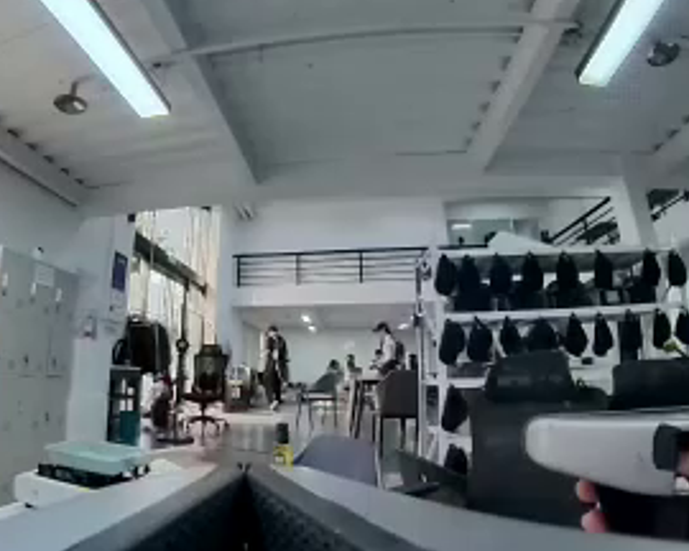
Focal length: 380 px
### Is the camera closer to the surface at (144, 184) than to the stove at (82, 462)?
No.

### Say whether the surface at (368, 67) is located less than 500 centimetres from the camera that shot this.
Yes.

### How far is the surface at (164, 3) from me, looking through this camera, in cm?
It's 141.5 centimetres away.

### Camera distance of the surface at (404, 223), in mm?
Somewhere near 5878 millimetres.

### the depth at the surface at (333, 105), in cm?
264.3 centimetres.

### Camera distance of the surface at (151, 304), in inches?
Its depth is about 183.1 inches.

